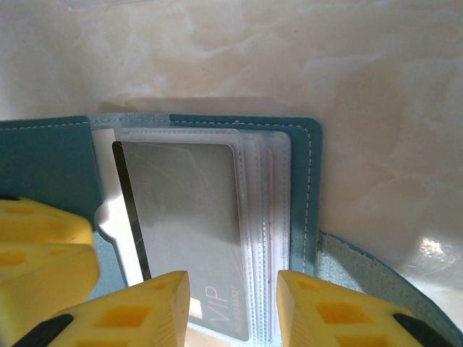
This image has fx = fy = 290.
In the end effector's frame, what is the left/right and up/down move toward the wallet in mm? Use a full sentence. Move the gripper 8 mm to the left and 21 mm up.
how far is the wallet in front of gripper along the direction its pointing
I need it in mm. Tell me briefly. Something like 21 mm.
